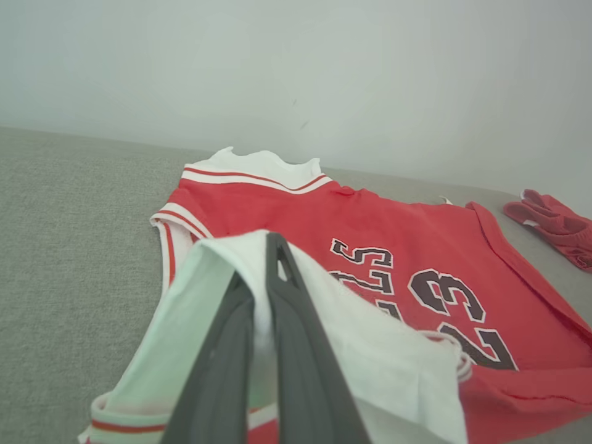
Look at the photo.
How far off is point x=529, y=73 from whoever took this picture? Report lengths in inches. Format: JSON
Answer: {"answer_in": 25.4}
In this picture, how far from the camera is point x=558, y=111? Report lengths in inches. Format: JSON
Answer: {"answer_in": 29.2}
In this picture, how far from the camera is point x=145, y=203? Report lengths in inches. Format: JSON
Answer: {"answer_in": 9.9}
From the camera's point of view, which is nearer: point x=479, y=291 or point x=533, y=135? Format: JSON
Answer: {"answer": "point x=479, y=291"}
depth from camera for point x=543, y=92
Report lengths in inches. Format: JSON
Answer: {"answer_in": 27.1}
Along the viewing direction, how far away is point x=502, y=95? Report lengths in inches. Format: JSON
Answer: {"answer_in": 26.1}
